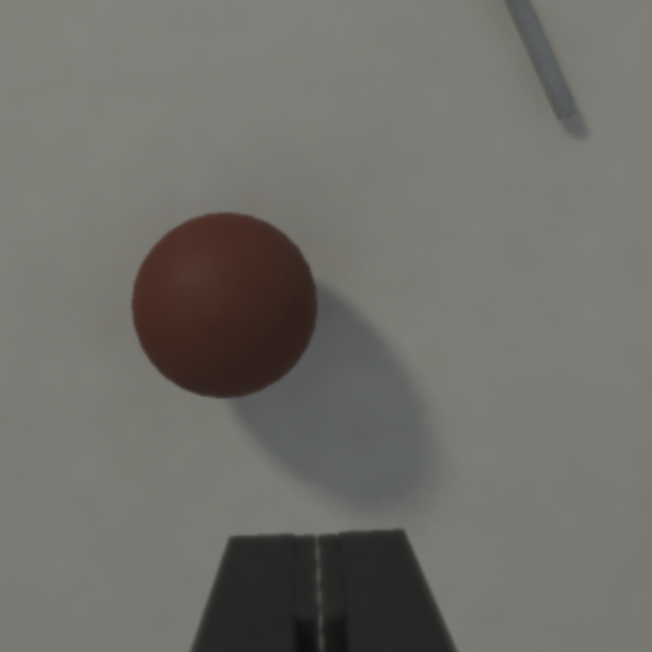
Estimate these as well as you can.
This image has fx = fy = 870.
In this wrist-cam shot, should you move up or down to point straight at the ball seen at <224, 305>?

Up

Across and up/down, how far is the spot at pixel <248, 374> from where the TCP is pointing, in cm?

Left by 1.2 centimetres, up by 0.6 centimetres

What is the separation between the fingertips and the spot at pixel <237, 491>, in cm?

12.1 centimetres

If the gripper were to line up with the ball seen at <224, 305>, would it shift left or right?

Left

